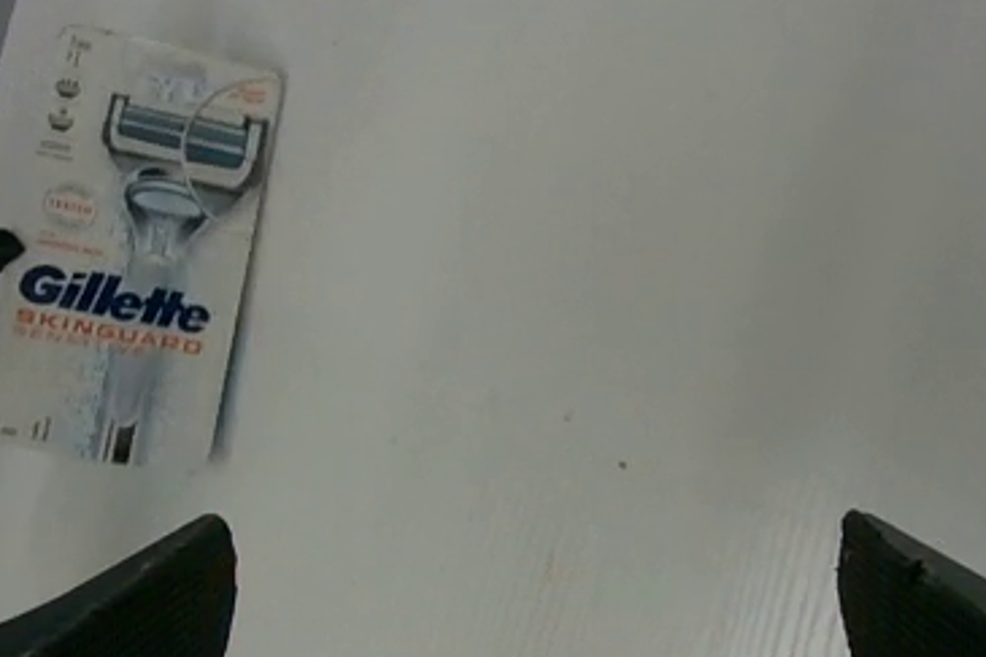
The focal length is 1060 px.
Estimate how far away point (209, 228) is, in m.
0.50
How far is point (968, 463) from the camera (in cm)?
30.8
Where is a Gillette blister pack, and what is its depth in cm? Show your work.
Position in the image: (136, 201)
Endpoints: (82, 458), (167, 48)
Span in the image = √((167 - 82)² + (458 - 48)²) = 419 px
Real span ≈ 19.8 cm
Distance = focal length × real span / span in the image = 1060 × 19.8 / 419 = 50.1 cm
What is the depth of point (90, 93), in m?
0.49
